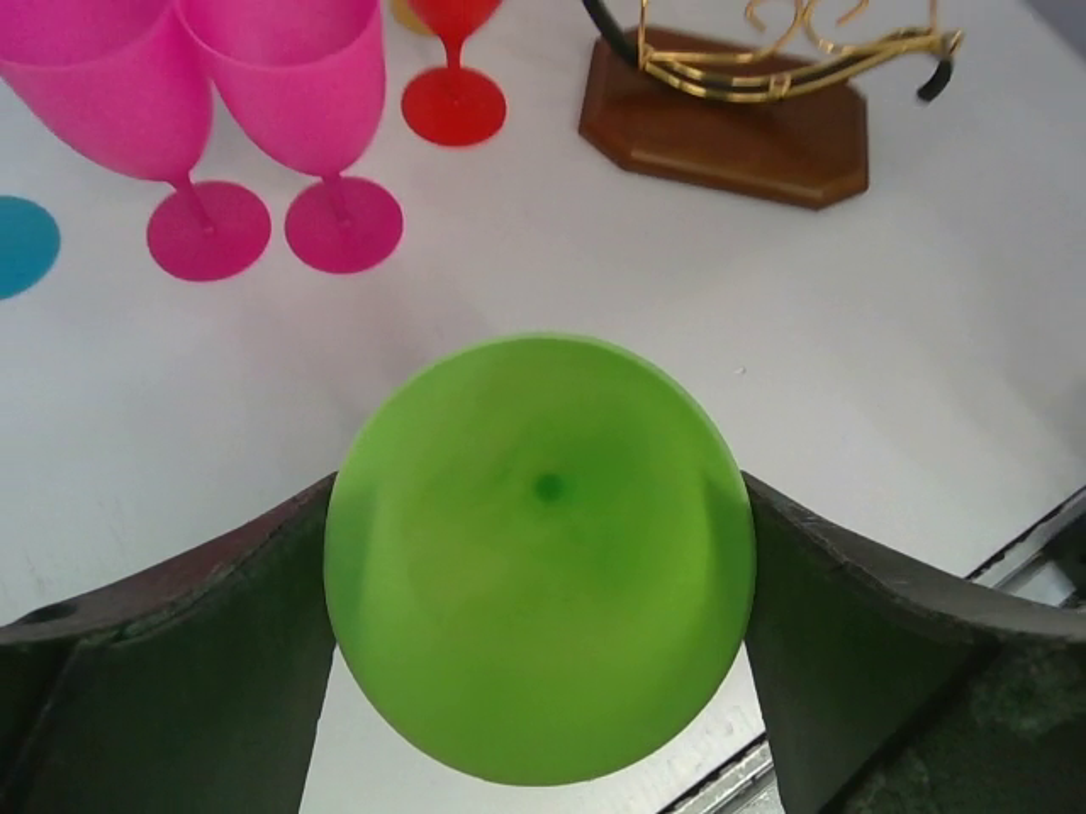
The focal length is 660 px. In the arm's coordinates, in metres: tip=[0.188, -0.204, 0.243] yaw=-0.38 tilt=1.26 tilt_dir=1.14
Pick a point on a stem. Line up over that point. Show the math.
Stem: pixel (187, 190)
Where the gripper would land: (538, 490)
Error right in the picture: about -0.179 m
Error up in the picture: about 0.216 m
Picture right, in the arm's axes = (cos(yaw), sin(yaw)) = (cos(-0.38), sin(-0.38)) = (0.929, -0.371)
Picture up, in the arm's axes = (-sin(yaw), cos(yaw)) = (0.371, 0.929)
Move = error right * picture right + error up * picture up = -0.179 * (0.929, -0.371) + 0.216 * (0.371, 0.929) = (-0.086, 0.267) m
New position = tip + move = (0.188, -0.204) + (-0.086, 0.267) = (0.102, 0.063) m
Distance to move = sqrt((-0.086)^2 + 0.267^2) = 0.281 m
Lined up already (within 0.02 m)? 0.281 >= 0.02, so no
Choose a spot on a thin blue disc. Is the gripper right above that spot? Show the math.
Thin blue disc: pixel (27, 228)
Where the gripper would land: (538, 490)
Error right in the picture: about -0.290 m
Error up in the picture: about 0.218 m
Picture right, in the arm's axes = (cos(yaw), sin(yaw)) = (cos(-0.38), sin(-0.38)) = (0.929, -0.371)
Picture up, in the arm's axes = (-sin(yaw), cos(yaw)) = (0.371, 0.929)
Move = error right * picture right + error up * picture up = -0.290 * (0.929, -0.371) + 0.218 * (0.371, 0.929) = (-0.189, 0.310) m
New position = tip + move = (0.188, -0.204) + (-0.189, 0.310) = (-0.001, 0.106) m
Distance to move = sqrt((-0.189)^2 + 0.310^2) = 0.363 m
Lined up (within 0.02 m)? 0.363 >= 0.02, so no
